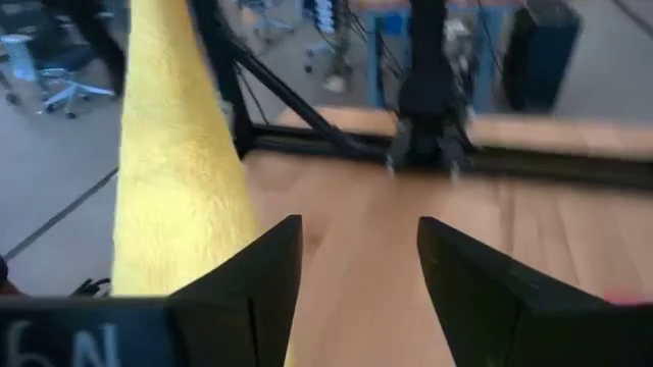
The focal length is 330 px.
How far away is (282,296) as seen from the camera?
0.083 meters

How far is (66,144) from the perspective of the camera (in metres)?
2.698

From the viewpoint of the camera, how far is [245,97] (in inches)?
26.04

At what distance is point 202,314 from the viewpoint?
0.046 metres

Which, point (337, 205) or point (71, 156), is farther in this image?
point (71, 156)

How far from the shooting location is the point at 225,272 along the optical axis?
6.8 centimetres

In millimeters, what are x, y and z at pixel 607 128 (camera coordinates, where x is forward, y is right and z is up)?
(602, 523, 102)

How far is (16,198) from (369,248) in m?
2.726

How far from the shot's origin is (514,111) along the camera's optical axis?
231.3 centimetres

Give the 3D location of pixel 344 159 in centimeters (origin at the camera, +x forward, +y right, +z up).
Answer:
(63.2, 3.8, 4.7)

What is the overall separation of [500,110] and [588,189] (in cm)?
210.0

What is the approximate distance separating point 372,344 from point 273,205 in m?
0.281

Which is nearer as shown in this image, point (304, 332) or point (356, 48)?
point (304, 332)

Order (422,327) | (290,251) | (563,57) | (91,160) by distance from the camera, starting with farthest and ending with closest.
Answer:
(91,160)
(563,57)
(422,327)
(290,251)

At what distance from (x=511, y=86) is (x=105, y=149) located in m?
3.078

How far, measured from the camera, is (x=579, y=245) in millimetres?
425

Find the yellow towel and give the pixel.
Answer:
(180, 174)

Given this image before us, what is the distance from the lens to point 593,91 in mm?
2324
